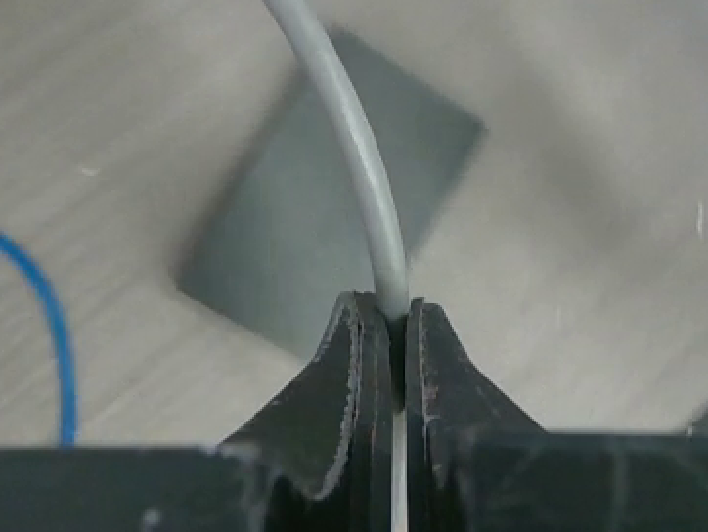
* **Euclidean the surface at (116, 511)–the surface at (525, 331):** 17.1 inches.
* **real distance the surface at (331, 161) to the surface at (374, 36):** 3.2 inches.
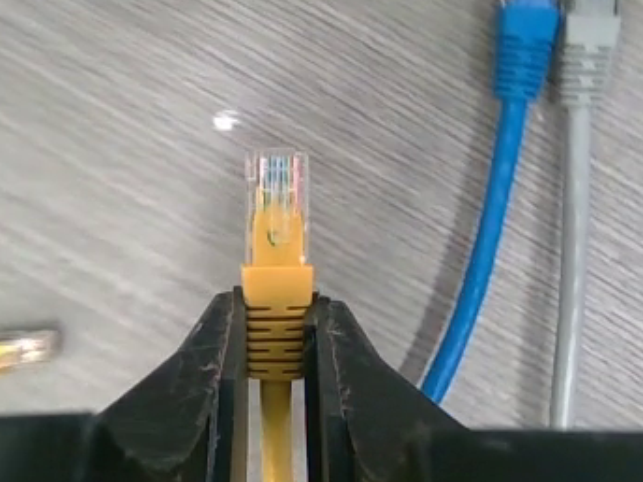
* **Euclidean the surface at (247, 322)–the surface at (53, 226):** 3.3 inches.
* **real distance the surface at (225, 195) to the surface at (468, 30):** 3.0 inches.
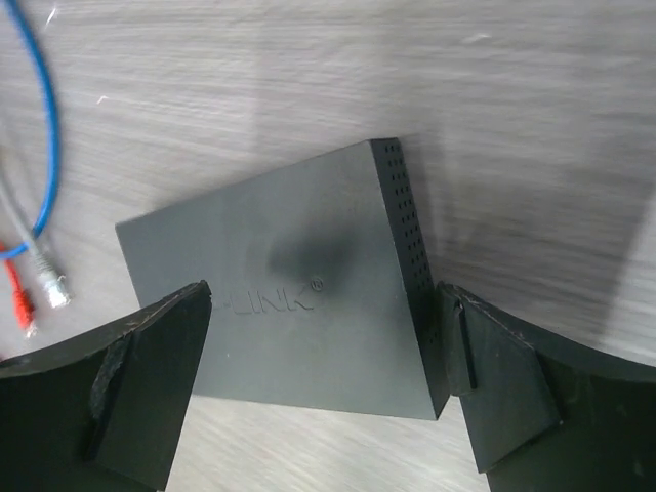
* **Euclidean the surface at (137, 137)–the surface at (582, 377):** 9.2 inches.
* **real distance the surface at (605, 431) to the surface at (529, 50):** 4.2 inches.
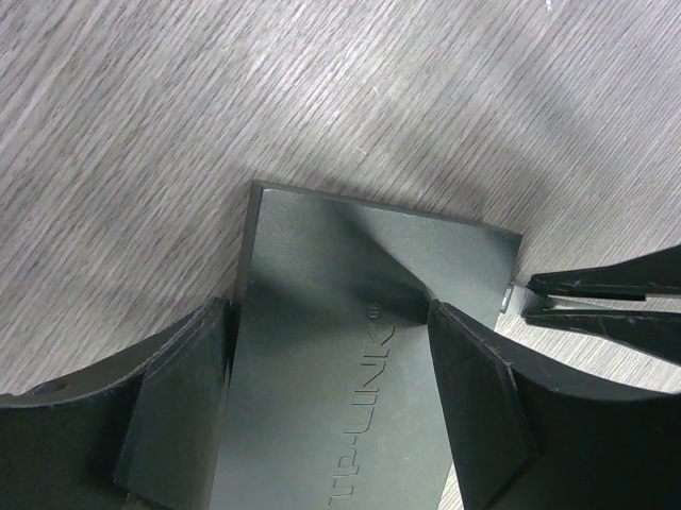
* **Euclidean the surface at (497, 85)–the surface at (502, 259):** 2.7 inches.
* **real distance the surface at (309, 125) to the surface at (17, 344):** 4.7 inches.
